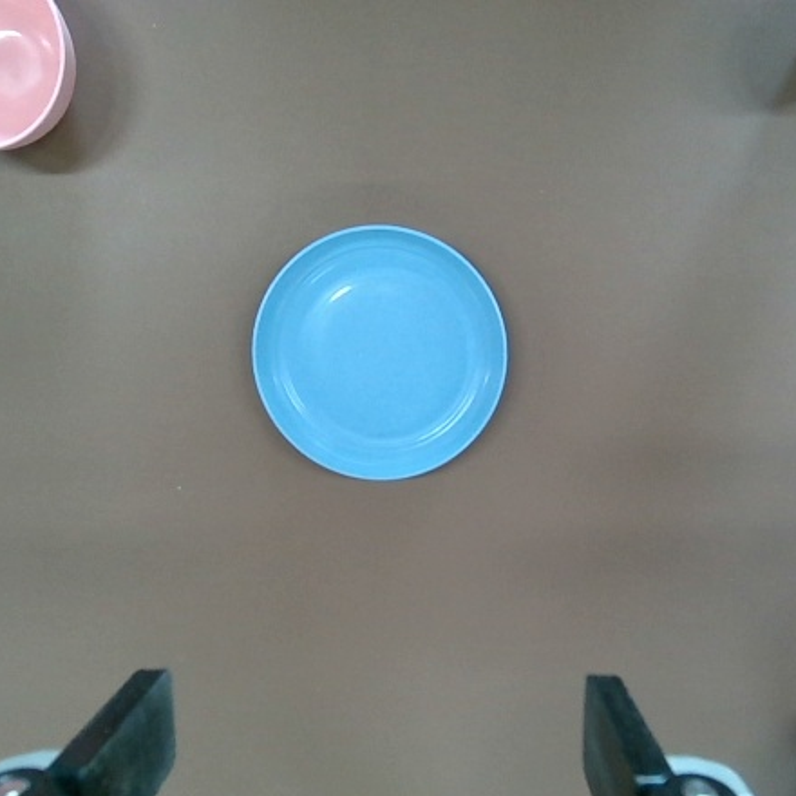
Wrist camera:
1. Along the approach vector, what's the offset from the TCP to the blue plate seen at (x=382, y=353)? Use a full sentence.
To be level with the blue plate seen at (x=382, y=353), the gripper must still advance 0.416 metres.
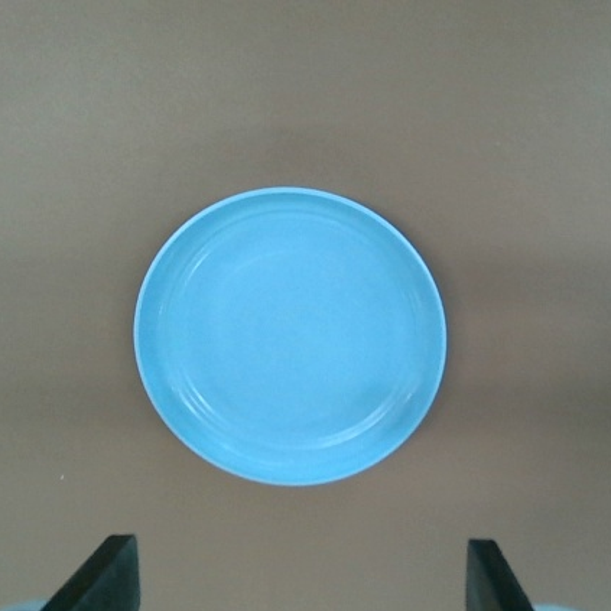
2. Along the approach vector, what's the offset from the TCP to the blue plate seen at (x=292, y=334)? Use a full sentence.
To be level with the blue plate seen at (x=292, y=334), the gripper must still advance 0.220 metres.
